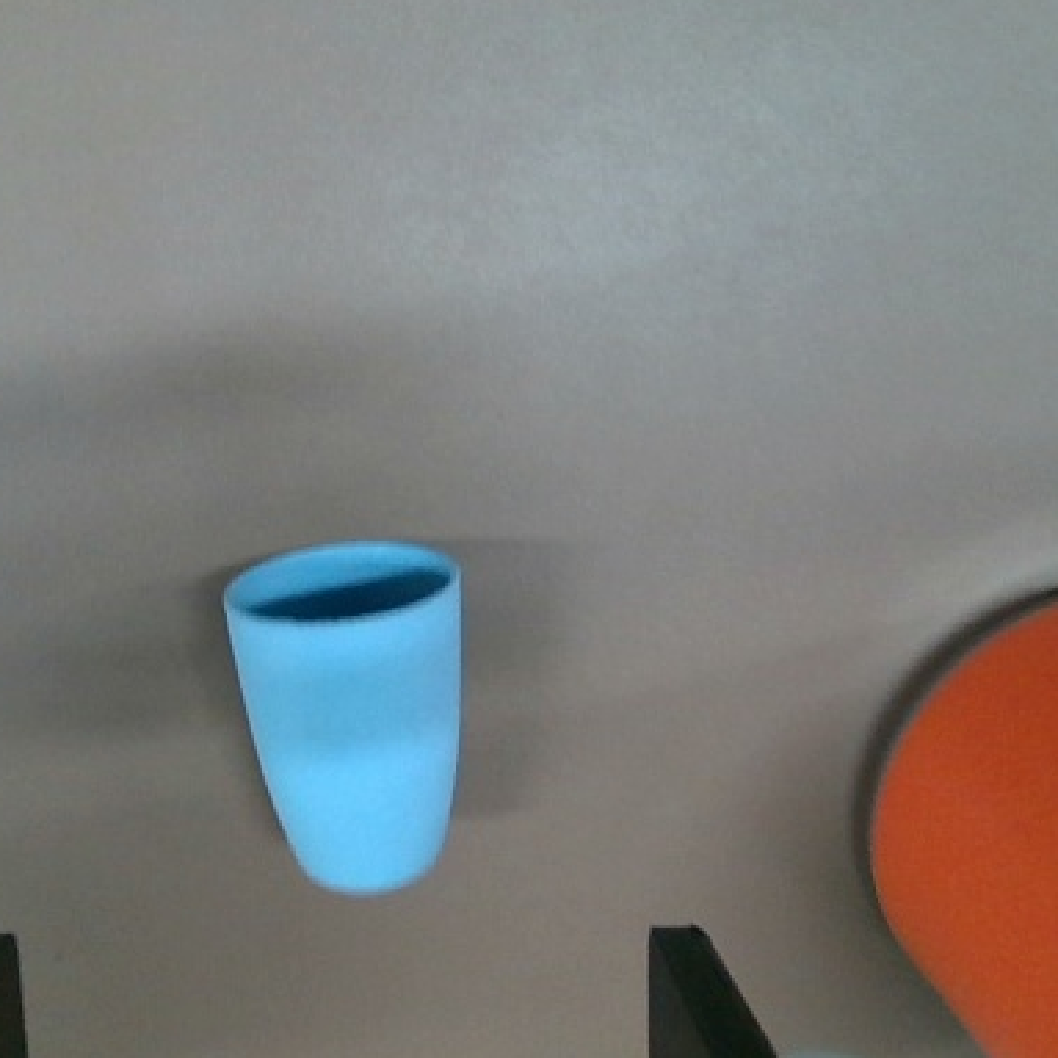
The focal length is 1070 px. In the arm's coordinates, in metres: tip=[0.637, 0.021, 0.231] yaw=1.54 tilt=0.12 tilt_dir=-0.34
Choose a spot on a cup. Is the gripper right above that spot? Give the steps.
Cup: at (341, 631)
Going straight down, the gripper lands at: (387, 625)
Error right in the image ≈ -0.014 m
Error up in the image ≈ 0.000 m
Image right, in the arm's axes = (cos(yaw), sin(yaw)) = (cos(1.54), sin(1.54)) = (0.031, 1.000)
Image up, in the arm's axes = (-sin(yaw), cos(yaw)) = (-1.000, 0.031)
Move = error right * image right + error up * image up = -0.014 * (0.031, 1.000) + 0.000 * (-1.000, 0.031) = (0.000, -0.014) m
Goal = tip + move = (0.637, 0.021) + (0.000, -0.014) = (0.637, 0.007) m
Length of the move = sqrt(0.000^2 + (-0.014)^2) = 0.014 m
Lined up (within 0.02 m)? 0.014 < 0.02, so yes
